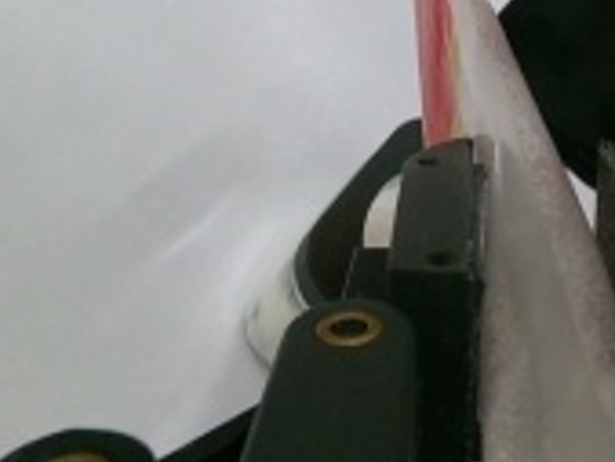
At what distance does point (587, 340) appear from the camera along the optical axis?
0.260ft

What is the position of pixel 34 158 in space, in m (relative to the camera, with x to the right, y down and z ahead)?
(-0.091, -0.025, 0.290)

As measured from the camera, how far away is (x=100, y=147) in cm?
29.8

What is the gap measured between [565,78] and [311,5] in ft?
0.511

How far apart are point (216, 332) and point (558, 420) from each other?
0.218m

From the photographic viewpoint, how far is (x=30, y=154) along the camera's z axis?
29.0cm

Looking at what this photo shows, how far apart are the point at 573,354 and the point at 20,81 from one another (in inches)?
10.24

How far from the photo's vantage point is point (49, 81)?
30.0cm

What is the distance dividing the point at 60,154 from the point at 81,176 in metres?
0.011

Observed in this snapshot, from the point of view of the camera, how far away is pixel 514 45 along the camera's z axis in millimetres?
220

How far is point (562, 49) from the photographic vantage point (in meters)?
0.214

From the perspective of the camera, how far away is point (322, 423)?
2.54 inches

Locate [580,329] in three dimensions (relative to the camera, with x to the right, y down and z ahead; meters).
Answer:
(0.029, 0.010, 0.080)

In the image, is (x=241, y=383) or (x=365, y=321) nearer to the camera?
(x=365, y=321)

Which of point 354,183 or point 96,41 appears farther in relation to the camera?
point 96,41

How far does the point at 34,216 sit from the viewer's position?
0.930 feet

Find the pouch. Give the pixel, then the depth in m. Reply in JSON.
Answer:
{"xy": [544, 361], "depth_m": 0.082}

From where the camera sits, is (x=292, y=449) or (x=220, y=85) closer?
(x=292, y=449)
